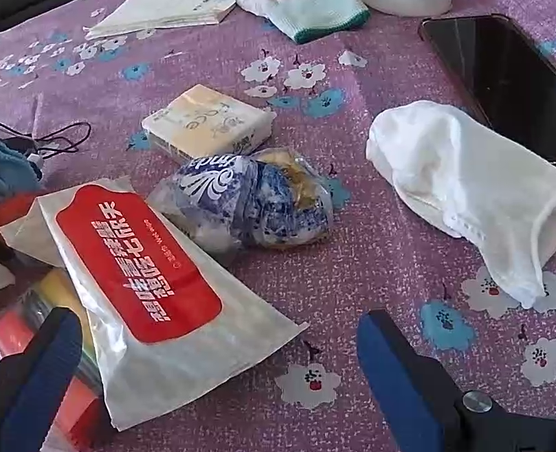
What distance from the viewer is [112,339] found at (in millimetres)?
126

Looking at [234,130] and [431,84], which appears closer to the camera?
[234,130]

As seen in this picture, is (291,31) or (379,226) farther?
(291,31)

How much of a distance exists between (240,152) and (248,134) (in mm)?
10

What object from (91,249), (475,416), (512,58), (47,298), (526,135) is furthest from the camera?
(512,58)

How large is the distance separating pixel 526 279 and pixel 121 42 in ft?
1.352

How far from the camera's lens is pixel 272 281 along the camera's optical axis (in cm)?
17.4

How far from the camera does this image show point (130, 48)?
36.8 cm

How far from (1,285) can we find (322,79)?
0.223 metres

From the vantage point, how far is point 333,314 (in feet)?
0.524

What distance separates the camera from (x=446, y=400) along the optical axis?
7.8 cm

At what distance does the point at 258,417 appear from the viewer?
0.138 metres

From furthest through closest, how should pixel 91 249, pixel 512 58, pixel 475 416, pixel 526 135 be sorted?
pixel 512 58
pixel 526 135
pixel 91 249
pixel 475 416

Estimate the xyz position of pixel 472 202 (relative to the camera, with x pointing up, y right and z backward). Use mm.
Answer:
(8, 75, -149)

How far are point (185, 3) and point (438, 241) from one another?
0.392 meters

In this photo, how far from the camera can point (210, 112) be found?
0.230 meters

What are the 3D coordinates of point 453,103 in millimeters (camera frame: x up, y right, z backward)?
(69, 105, -226)

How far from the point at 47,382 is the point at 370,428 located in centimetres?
10.1

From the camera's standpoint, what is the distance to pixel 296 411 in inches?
5.40

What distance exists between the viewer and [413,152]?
0.558ft

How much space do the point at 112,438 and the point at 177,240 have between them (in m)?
0.084

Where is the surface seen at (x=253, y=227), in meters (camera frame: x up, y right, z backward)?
(-0.001, -0.010, -0.176)

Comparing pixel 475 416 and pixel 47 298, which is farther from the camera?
pixel 47 298
